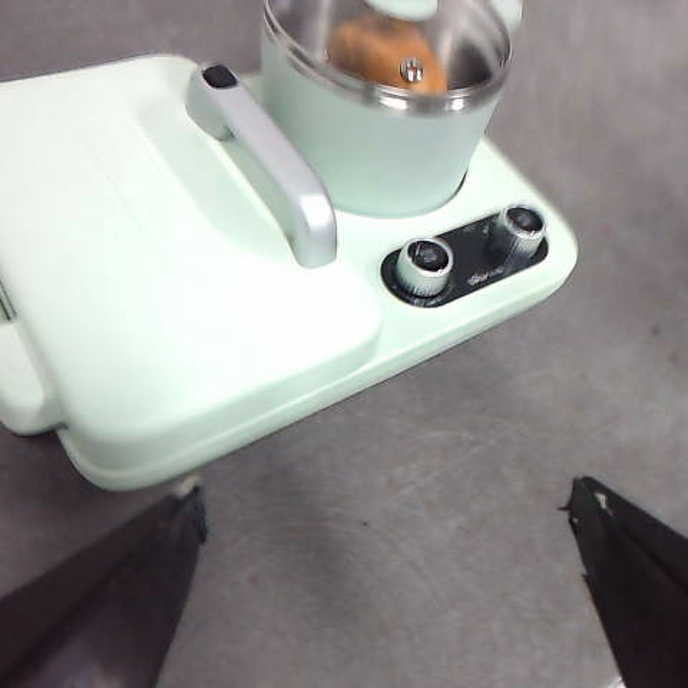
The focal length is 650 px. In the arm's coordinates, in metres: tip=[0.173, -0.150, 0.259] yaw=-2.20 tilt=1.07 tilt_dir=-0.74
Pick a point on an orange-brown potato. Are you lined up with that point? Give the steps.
Orange-brown potato: pixel (370, 46)
Going straight down, the gripper lands: below the image
Error right in the image ~ 0.003 m
Error up in the image ~ 0.342 m
Image right, in the arm's axes = (cos(yaw), sin(yaw)) = (cos(-2.20), sin(-2.20)) = (-0.589, -0.808)
Image up, in the arm's axes = (-sin(yaw), cos(yaw)) = (0.808, -0.589)
Move = error right * image right + error up * image up = 0.003 * (-0.589, -0.808) + 0.342 * (0.808, -0.589) = (0.275, -0.204) m
Goal = tip + move = (0.173, -0.150) + (0.275, -0.204) = (0.448, -0.354) m
Length of the move = sqrt(0.275**2 + (-0.204)**2) = 0.342 m
Lined up (within 0.02 m)? 0.342 >= 0.02, so no
